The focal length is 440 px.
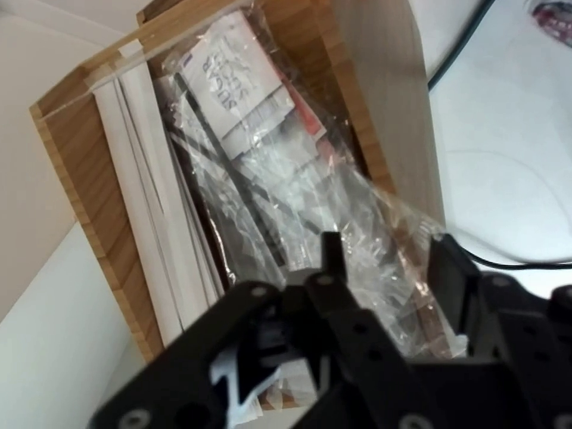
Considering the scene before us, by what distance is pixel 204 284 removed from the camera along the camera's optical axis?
0.798ft

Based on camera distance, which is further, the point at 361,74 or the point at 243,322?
the point at 361,74

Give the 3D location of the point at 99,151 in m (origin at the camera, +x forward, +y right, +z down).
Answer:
(0.260, -0.108, -0.037)

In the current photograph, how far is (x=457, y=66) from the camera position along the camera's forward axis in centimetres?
50.4

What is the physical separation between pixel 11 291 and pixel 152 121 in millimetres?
130

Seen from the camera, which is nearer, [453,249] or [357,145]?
[453,249]

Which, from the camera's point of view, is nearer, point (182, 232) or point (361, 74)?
point (361, 74)

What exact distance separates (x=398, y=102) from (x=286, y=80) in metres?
0.069

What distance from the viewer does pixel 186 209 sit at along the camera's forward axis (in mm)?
245

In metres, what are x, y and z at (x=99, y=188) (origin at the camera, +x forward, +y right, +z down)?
(0.253, -0.105, -0.015)

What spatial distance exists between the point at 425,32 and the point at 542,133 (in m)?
0.206

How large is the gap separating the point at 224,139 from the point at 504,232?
0.592m

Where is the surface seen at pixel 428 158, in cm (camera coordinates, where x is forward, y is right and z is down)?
(28.7, 9.5, -3.7)

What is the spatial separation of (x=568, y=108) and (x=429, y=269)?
46.8cm

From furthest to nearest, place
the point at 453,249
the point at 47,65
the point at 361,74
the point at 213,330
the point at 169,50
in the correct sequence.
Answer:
the point at 47,65
the point at 169,50
the point at 361,74
the point at 453,249
the point at 213,330

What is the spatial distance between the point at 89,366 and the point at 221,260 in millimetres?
373

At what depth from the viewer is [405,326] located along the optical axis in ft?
0.600

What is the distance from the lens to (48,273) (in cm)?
28.8

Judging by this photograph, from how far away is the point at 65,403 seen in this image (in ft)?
1.577

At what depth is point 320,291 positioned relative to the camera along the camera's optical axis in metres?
0.121

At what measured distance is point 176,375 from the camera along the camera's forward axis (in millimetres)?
88

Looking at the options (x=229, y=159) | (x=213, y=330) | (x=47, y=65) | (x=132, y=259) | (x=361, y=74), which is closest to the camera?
(x=213, y=330)

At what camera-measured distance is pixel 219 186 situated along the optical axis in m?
0.224
